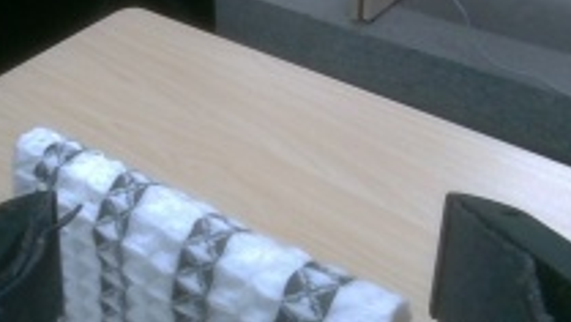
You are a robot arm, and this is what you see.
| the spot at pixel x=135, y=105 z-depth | 0.541m |
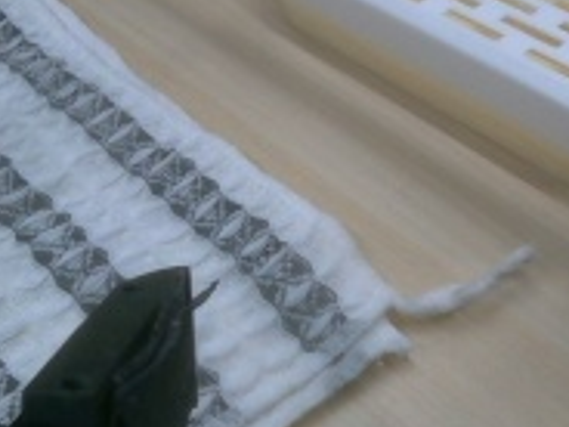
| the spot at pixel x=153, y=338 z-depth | 0.082m |
